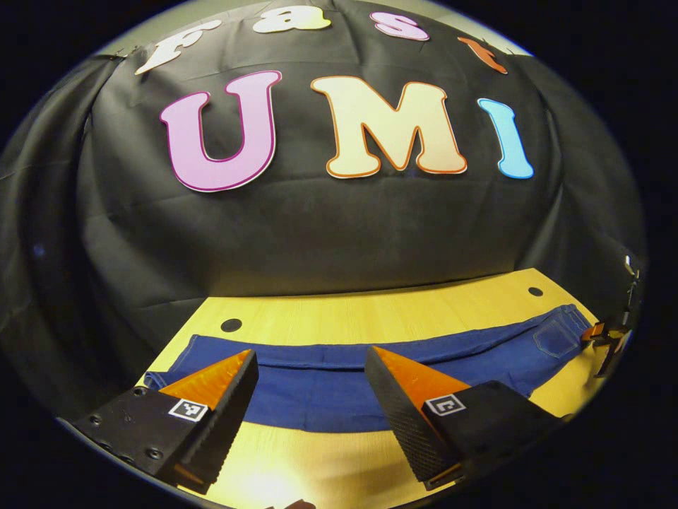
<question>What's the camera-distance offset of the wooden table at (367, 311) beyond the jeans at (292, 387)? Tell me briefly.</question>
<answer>Roughly 0.221 m farther from the camera.</answer>
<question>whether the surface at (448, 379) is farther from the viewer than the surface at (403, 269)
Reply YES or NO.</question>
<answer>NO</answer>
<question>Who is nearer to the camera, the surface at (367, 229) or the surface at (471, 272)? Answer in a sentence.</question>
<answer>The surface at (367, 229) is the nearer one.</answer>
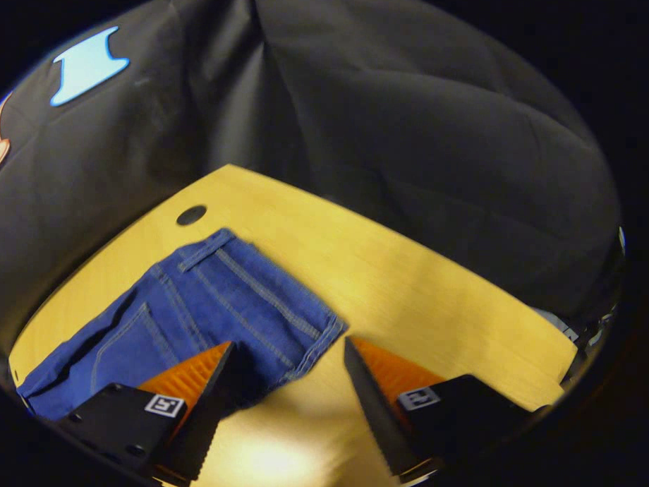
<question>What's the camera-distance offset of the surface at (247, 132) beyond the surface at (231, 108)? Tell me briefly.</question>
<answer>Roughly 0.076 m farther from the camera.</answer>
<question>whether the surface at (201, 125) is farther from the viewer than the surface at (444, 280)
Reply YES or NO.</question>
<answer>YES</answer>
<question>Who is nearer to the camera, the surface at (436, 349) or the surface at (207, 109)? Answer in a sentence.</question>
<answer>The surface at (436, 349) is the nearer one.</answer>
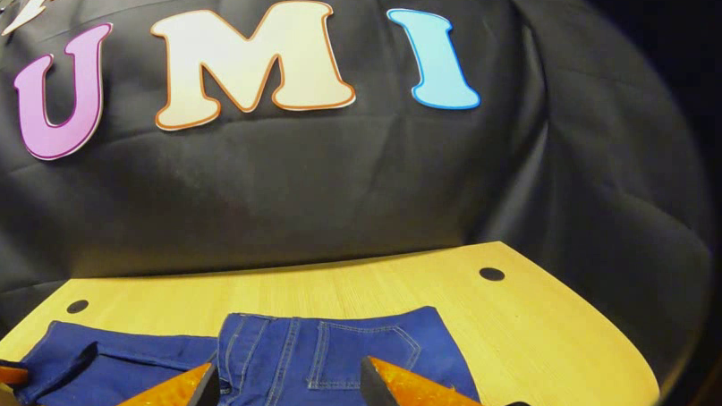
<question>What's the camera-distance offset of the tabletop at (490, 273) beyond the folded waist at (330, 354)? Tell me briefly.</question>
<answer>Roughly 0.267 m farther from the camera.</answer>
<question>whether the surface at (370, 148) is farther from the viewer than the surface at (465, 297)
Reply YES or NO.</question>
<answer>YES</answer>
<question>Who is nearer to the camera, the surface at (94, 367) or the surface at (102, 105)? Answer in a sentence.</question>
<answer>The surface at (94, 367) is the nearer one.</answer>
